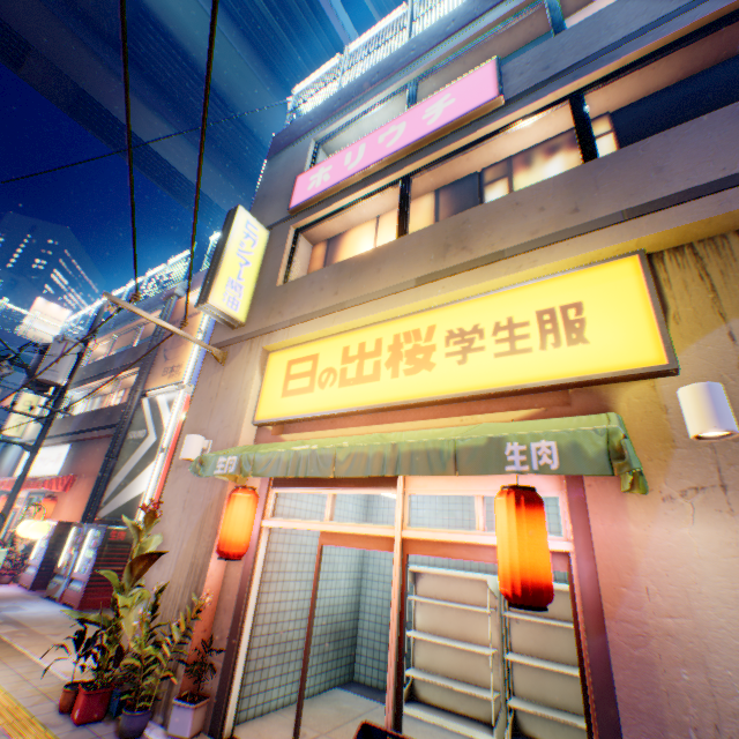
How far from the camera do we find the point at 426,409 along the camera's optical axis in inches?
197

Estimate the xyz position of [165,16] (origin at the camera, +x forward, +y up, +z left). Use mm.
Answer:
(17766, 16961, 9799)

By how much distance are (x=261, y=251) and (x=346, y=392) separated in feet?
15.0

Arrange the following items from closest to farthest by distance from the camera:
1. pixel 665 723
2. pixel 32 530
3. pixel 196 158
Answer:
pixel 665 723 < pixel 32 530 < pixel 196 158

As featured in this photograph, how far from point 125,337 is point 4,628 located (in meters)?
15.8

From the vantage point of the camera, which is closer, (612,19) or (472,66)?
(612,19)

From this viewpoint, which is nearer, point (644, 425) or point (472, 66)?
point (644, 425)

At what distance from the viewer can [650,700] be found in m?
2.70

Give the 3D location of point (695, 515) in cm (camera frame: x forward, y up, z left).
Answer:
(296, -117, -262)

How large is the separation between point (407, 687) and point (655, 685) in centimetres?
456

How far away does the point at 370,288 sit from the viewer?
5824 millimetres

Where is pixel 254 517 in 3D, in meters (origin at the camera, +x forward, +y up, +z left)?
(5.52, -2.21, 1.72)

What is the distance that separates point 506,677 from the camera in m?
5.20

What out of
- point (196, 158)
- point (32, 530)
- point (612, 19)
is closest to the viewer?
point (612, 19)

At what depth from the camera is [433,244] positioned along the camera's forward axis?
5441 millimetres

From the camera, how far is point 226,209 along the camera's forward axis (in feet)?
92.4

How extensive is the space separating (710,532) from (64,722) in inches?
285

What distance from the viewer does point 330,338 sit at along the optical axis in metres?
6.04

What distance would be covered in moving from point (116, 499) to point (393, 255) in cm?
1262

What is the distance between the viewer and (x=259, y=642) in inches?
210

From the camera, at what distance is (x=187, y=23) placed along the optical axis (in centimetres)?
1794

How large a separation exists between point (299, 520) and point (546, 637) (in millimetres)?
4029
